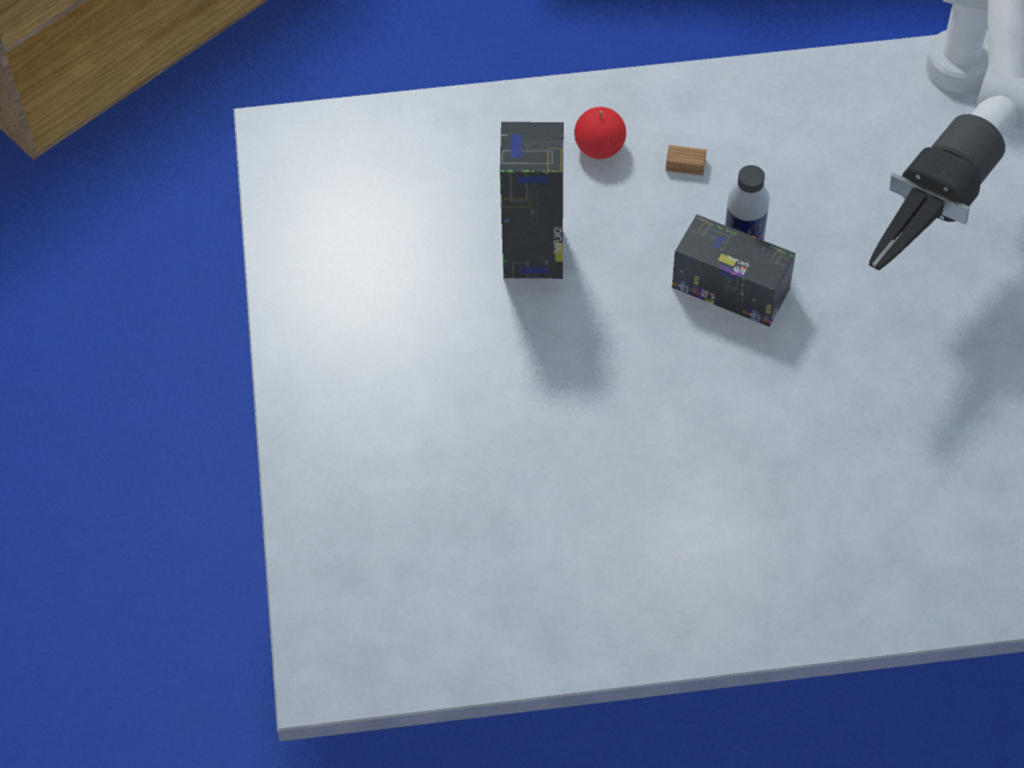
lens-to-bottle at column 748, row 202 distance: 2.43 meters
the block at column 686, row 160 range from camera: 2.57 meters
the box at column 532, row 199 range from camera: 2.38 meters
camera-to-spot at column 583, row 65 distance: 3.59 meters
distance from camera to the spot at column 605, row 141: 2.56 meters
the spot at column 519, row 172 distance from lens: 2.34 meters
